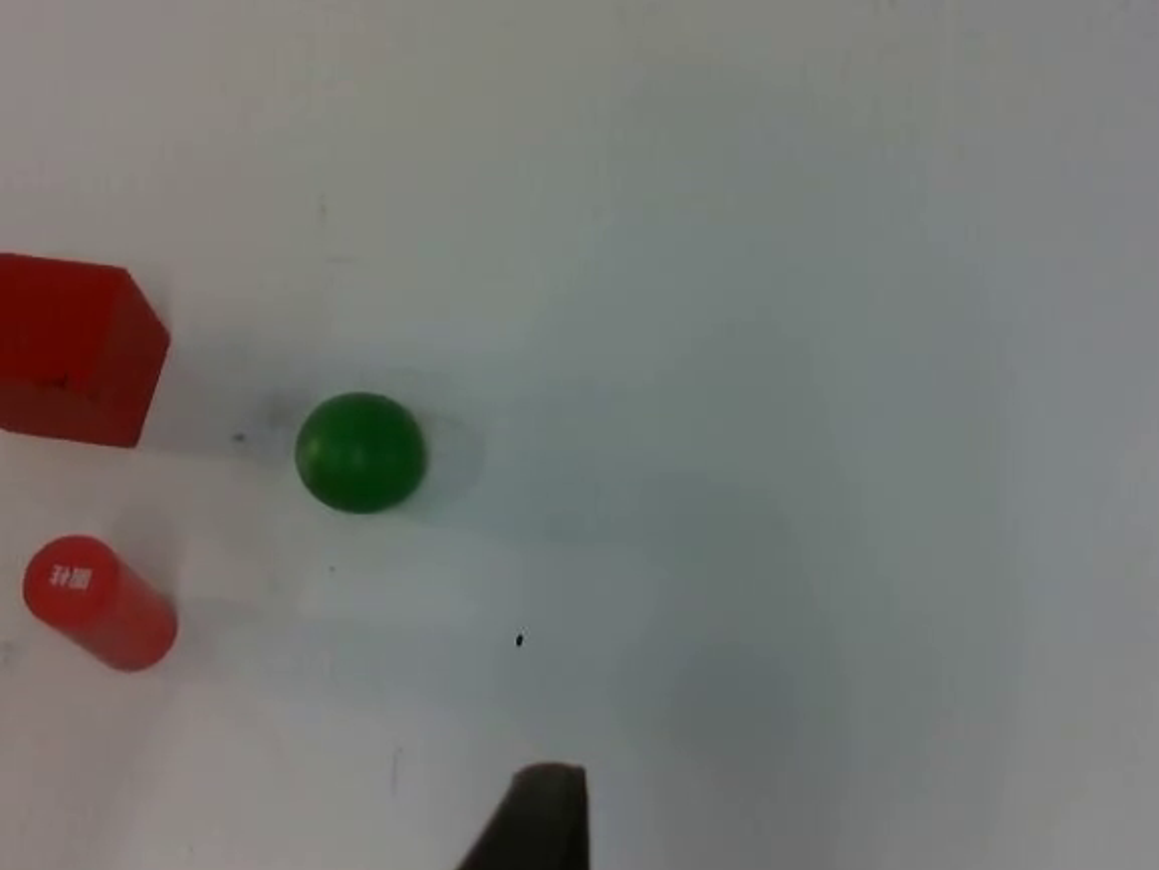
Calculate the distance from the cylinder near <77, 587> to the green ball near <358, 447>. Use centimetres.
~9.6 cm
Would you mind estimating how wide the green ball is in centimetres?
~4.4 cm
